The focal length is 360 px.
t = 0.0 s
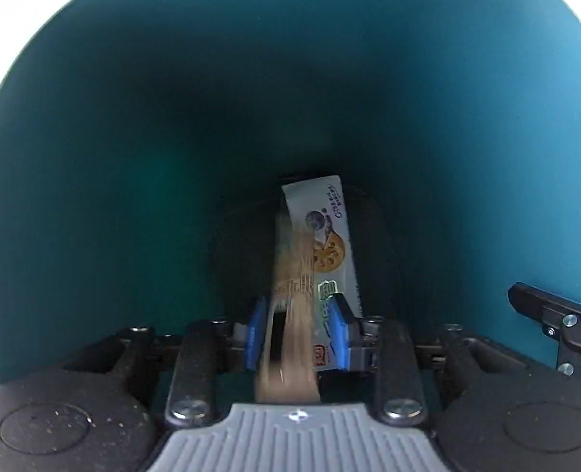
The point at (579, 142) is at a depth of four inches.
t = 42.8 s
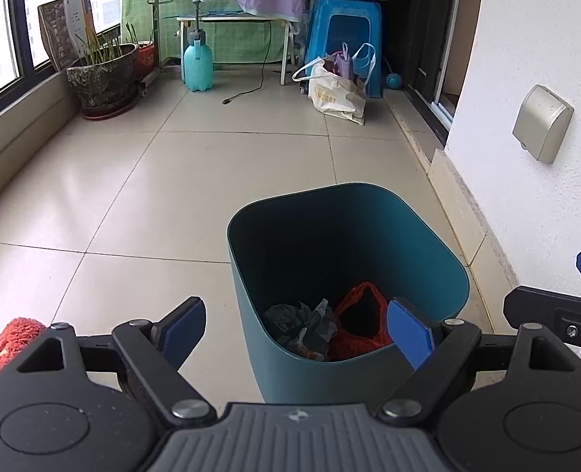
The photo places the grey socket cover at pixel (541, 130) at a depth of eighteen inches.
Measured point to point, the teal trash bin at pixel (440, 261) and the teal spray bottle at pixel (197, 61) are fifty-two inches apart.
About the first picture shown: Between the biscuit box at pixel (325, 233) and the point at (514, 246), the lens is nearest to the point at (514, 246).
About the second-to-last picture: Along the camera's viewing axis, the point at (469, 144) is seven inches out.
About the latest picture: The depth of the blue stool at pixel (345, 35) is fifty-one inches.
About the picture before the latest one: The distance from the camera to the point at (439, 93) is six inches.
